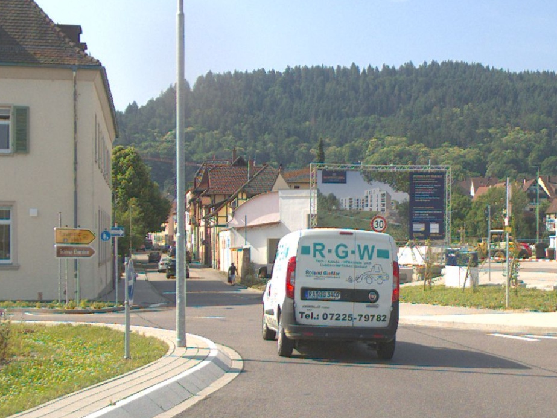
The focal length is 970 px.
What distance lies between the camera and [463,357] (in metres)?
15.0

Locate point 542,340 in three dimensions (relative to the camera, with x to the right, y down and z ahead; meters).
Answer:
(5.03, 2.39, 18.18)

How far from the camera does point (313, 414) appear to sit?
914cm

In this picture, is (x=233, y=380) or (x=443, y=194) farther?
(x=443, y=194)

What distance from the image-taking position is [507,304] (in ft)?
82.0

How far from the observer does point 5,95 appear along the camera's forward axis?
37.9 metres

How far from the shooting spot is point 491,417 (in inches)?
356

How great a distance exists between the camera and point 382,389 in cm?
1111

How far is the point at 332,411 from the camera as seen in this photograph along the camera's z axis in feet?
30.7

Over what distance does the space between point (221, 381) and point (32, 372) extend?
236 cm

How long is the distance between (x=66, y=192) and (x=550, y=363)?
26.7 meters

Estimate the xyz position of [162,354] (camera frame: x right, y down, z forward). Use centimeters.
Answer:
(-153, 183, 1296)

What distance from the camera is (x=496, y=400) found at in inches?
403

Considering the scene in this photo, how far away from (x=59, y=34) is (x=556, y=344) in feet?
88.9

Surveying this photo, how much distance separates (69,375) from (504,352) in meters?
7.66

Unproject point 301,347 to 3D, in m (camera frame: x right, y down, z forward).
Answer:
(0.33, 1.91, 14.13)

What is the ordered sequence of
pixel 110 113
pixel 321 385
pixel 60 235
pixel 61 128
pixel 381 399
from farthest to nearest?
pixel 110 113 → pixel 61 128 → pixel 60 235 → pixel 321 385 → pixel 381 399

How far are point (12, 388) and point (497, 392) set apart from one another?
545 cm

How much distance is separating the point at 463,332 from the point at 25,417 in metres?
13.6

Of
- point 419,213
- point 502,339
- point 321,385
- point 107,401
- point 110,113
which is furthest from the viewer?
point 110,113

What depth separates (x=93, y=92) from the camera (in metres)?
38.4

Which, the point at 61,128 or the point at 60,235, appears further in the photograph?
the point at 61,128

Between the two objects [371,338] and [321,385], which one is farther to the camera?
[371,338]
